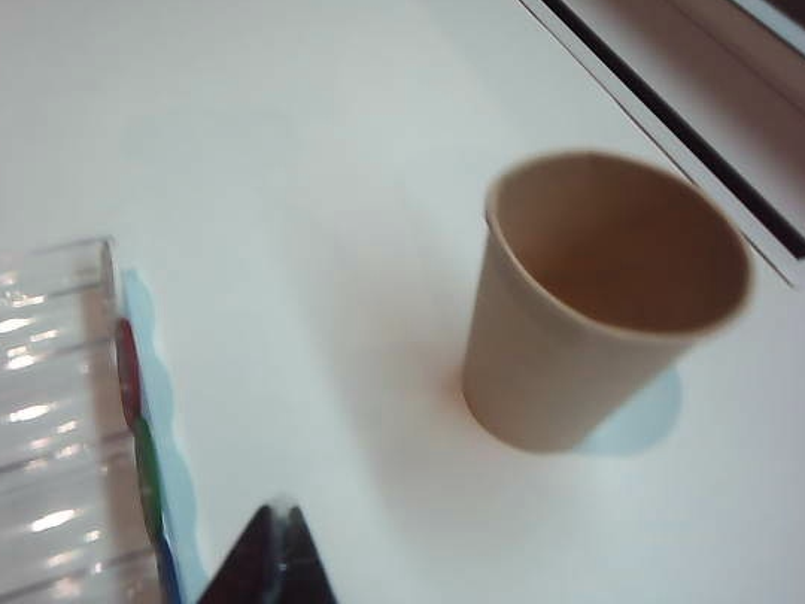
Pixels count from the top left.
open gripper how much for the tan paper cup in m? 0.099 meters
